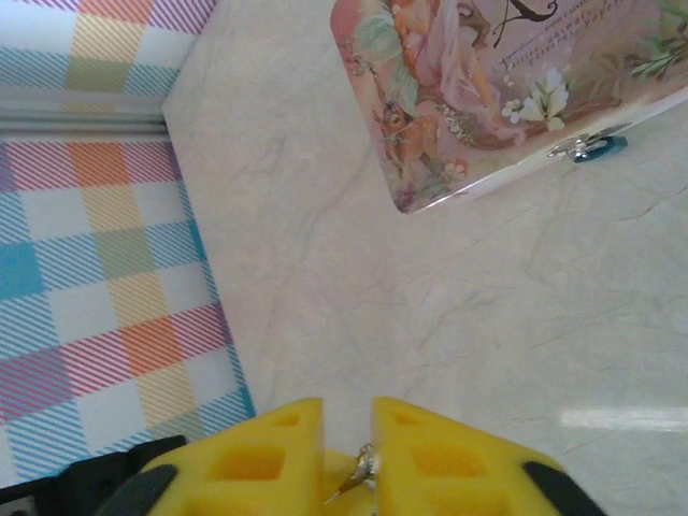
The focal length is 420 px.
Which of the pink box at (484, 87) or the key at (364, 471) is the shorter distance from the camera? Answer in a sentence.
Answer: Checking the pink box at (484, 87) against the key at (364, 471), the one with less depth is the key.
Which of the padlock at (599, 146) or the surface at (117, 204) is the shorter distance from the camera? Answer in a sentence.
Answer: Checking the padlock at (599, 146) against the surface at (117, 204), the one with less depth is the padlock at (599, 146).
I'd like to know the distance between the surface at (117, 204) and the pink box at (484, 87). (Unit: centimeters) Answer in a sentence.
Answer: The direct distance between the surface at (117, 204) and the pink box at (484, 87) works out to 72.0 centimeters.
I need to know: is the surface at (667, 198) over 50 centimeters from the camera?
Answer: Nope.
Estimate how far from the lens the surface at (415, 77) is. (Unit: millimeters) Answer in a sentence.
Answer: In this image, the depth of the surface at (415, 77) is roughly 286 millimeters.
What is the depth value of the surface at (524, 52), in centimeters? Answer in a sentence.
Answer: The z-distance from the camera to the surface at (524, 52) is 23.4 centimeters.
